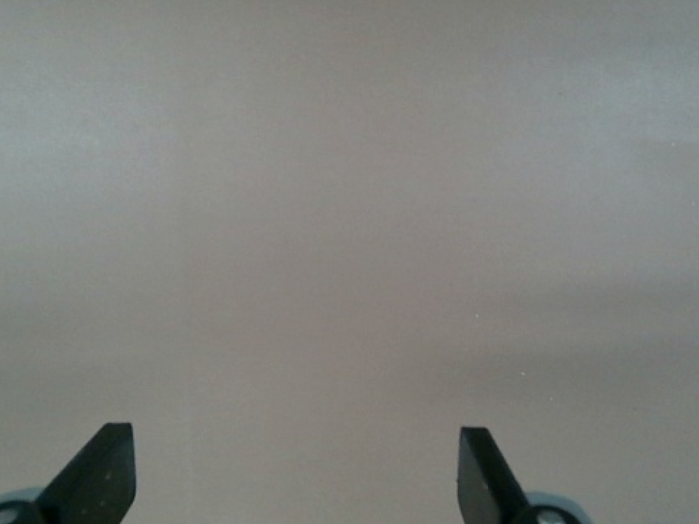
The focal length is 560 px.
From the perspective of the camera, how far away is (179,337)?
0.582 meters

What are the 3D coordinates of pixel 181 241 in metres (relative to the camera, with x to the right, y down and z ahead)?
(-0.172, -0.021, 0.568)

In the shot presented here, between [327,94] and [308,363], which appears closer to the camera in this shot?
[327,94]

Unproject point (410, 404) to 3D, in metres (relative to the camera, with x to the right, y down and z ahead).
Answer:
(0.064, 0.151, 0.599)

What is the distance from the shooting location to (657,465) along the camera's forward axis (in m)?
0.617

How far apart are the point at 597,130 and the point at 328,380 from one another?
37.7 cm

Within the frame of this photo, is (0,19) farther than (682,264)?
No

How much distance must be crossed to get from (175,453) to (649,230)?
55.0 cm

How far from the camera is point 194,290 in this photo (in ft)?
1.888

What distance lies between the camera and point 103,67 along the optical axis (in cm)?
54.1

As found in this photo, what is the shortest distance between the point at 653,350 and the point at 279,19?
51.7cm

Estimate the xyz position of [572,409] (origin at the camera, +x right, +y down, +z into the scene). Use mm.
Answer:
(237, 157, 605)

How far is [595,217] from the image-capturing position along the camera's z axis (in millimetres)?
578

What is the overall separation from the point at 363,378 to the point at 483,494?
474mm

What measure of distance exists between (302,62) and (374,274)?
22.6 centimetres

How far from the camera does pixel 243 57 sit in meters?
0.544

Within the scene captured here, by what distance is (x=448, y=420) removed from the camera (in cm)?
60.3

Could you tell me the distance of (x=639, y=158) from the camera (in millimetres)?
571

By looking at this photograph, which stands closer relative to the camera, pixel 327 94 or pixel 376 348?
pixel 327 94

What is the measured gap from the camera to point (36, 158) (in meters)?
0.552

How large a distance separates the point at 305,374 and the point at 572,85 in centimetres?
40.3
